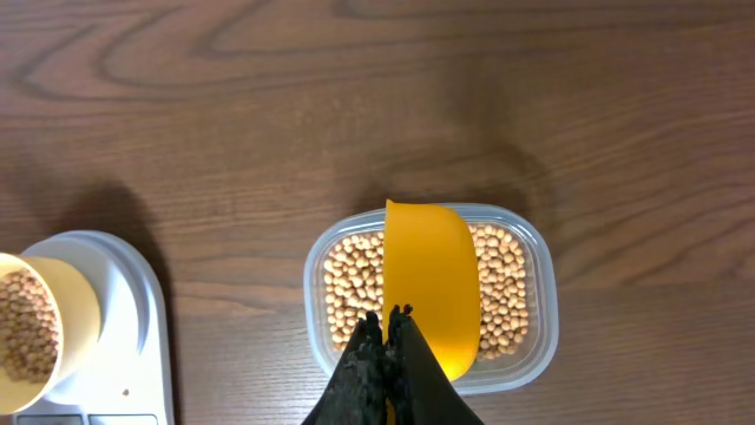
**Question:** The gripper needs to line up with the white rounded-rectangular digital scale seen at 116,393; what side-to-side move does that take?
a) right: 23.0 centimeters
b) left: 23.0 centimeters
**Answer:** b

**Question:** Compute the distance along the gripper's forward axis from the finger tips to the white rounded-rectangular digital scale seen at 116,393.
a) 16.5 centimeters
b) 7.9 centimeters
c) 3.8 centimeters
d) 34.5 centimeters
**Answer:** a

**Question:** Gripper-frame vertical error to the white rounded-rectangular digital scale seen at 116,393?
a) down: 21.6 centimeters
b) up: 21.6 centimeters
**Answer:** a

